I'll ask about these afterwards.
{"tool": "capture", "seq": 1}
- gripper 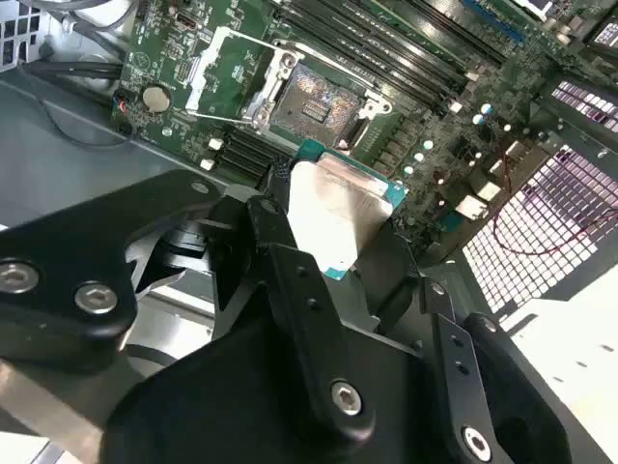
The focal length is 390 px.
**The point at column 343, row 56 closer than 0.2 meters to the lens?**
No.

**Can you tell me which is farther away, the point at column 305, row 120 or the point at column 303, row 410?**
point at column 305, row 120

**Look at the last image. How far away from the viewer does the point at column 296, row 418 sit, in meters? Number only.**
0.062

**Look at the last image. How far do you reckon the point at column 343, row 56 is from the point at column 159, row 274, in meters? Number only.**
0.229

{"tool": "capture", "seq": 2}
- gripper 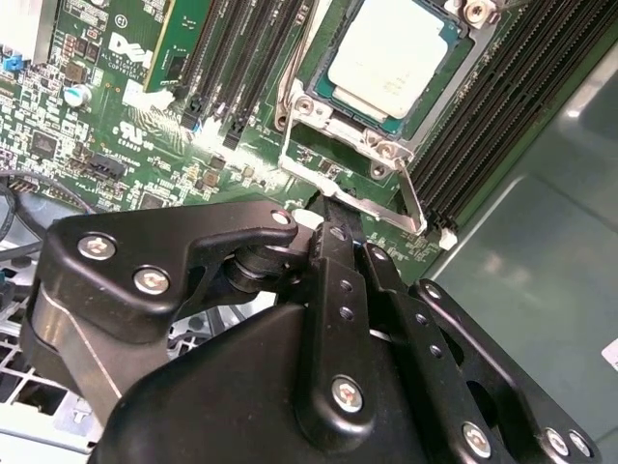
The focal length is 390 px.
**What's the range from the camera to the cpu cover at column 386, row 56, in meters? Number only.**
0.167

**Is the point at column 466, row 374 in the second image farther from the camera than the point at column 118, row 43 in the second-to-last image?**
No.

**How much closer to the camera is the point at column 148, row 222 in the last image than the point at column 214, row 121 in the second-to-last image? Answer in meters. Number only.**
0.224

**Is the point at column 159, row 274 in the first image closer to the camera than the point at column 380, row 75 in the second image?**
Yes.

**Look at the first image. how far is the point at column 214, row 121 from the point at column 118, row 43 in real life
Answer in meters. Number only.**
0.091

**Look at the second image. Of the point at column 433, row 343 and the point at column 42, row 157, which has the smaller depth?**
point at column 433, row 343

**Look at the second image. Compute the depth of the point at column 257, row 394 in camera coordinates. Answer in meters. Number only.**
0.062

